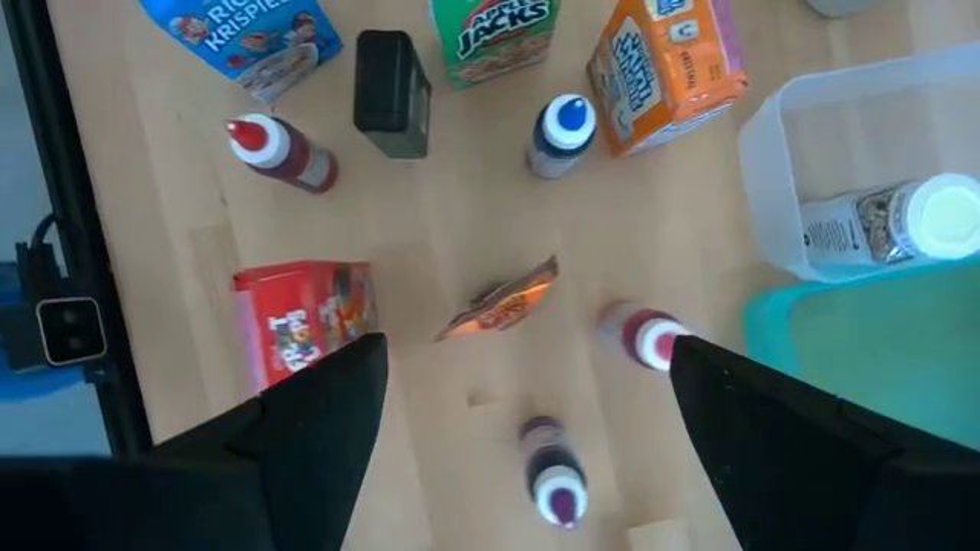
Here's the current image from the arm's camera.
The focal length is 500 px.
> If the image were rotated 90 degrees clockwise, would the white lid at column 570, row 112 be below or above the white-lidded jar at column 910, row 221?
above
> Which direction, left or right as seen in the image, should the white lid be nudged to get it closer to the white-lidded jar?
right
> If someone blew on the red-lidded container at column 640, row 329 from the side facing away from the middle of the photo, which way would it drift in the image, left or right?
left
> If a level laser beam moves downward across the image from its top, which of the white-lidded jar or the white lid does it cross first?
the white lid
